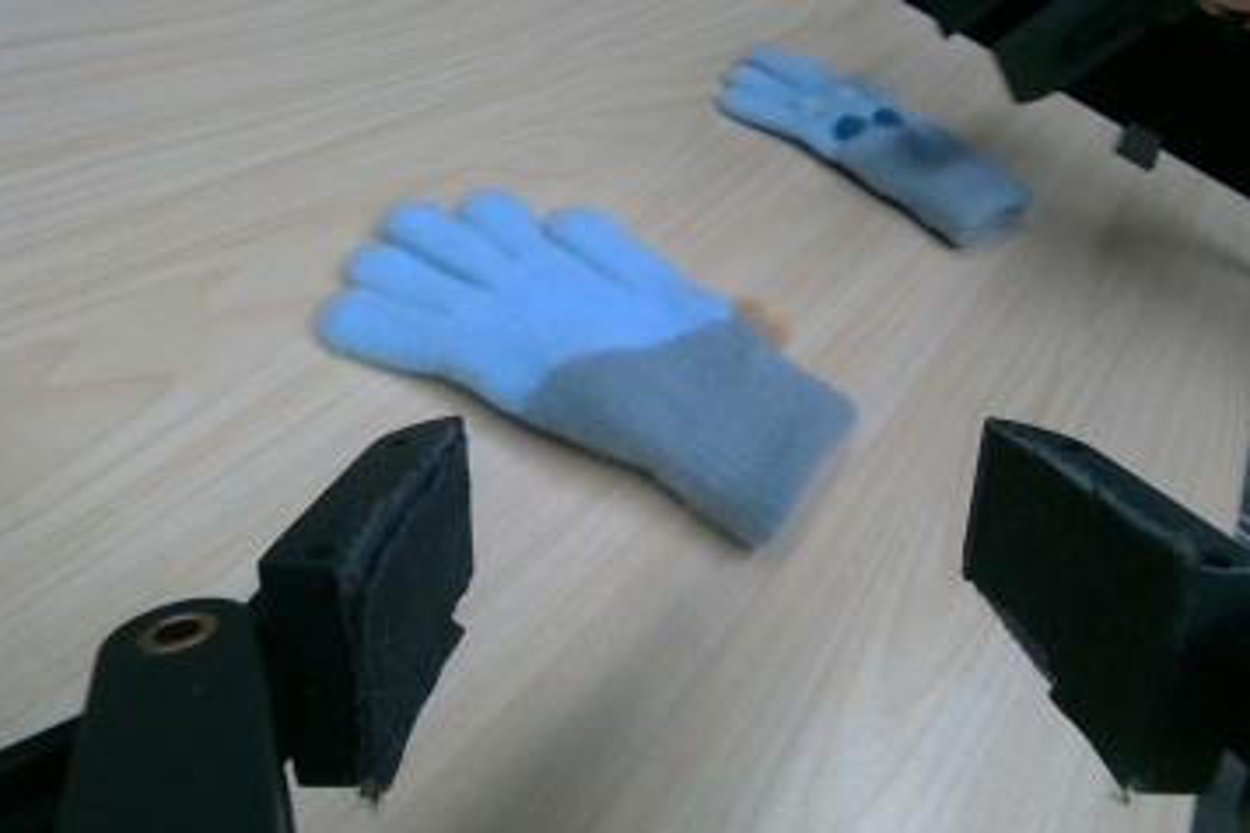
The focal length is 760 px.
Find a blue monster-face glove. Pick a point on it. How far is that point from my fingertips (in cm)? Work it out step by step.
Where the fingertips would meet: pixel (719, 470), depth ≈ 11.4 cm
Blue monster-face glove: pixel (526, 306), depth ≈ 19.8 cm
Ahead = object depth − fingertip depth = 19.8 − 11.4 = 8.4 cm
Right of the fingertips ≈ -4.3 cm
Down from the fingertips ≈ -3.7 cm
Distance = √(ahead² + right² + down²) = √(8.4² + (-4.3)² + (-3.7)²) = 10.1 cm
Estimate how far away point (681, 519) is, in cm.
18.2
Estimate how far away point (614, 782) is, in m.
0.14
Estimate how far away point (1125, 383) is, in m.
0.27
